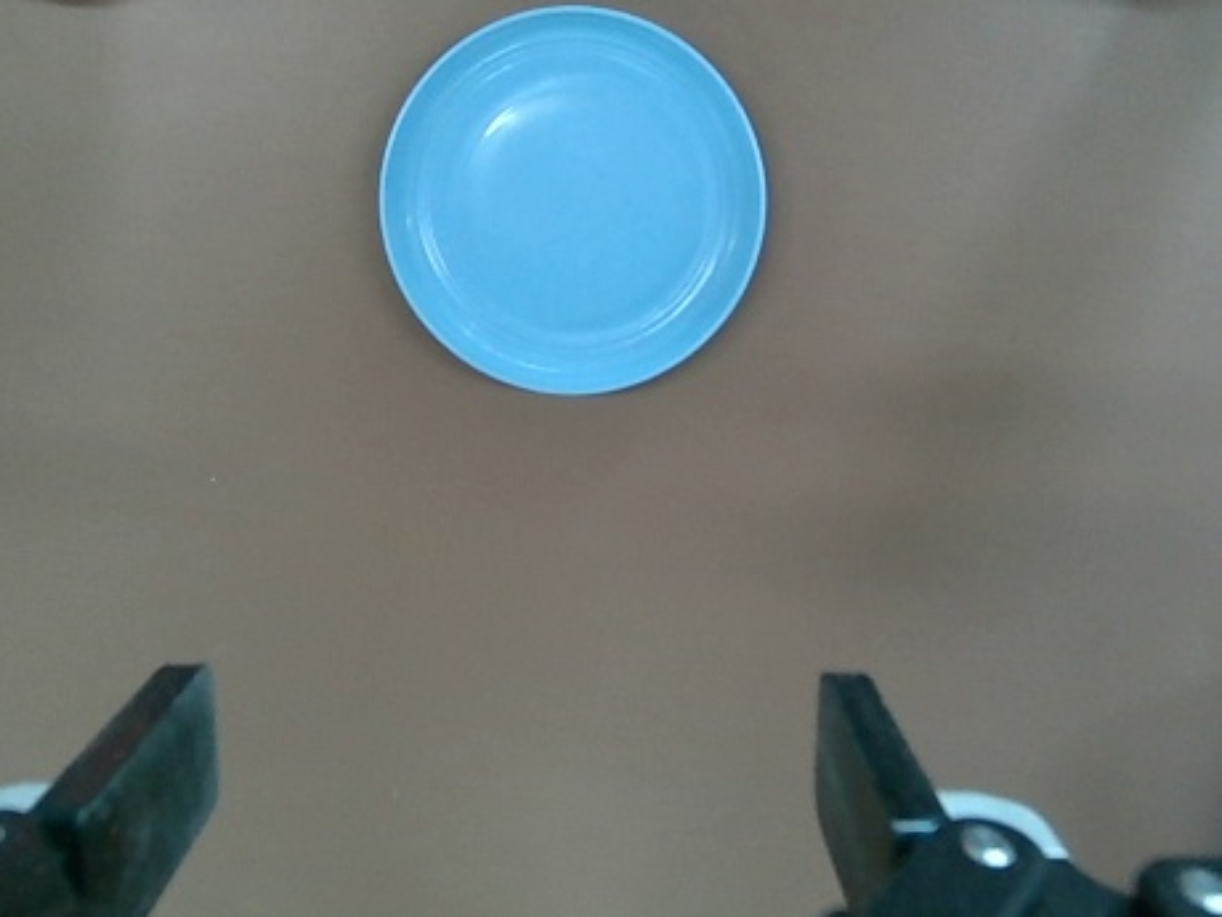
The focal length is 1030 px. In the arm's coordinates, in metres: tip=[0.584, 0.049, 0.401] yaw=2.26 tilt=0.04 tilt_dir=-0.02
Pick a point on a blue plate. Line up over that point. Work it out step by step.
Blue plate: at (572, 174)
Where the gripper would land: (584, 329)
Error right in the image ≈ -0.006 m
Error up in the image ≈ 0.083 m
Image right, in the arm's axes = (cos(yaw), sin(yaw)) = (cos(2.26), sin(2.26)) = (-0.636, 0.772)
Image up, in the arm's axes = (-sin(yaw), cos(yaw)) = (-0.772, -0.636)
Move = error right · image right + error up · image up = -0.006 · (-0.636, 0.772) + 0.083 · (-0.772, -0.636) = (-0.060, -0.057) m
New position = tip + move = (0.584, 0.049) + (-0.060, -0.057) = (0.524, -0.008) m
Distance to move = √((-0.060)² + (-0.057)²) = 0.083 m
Lined up to begin with (within 0.02 m)? 0.083 ≥ 0.02, so no
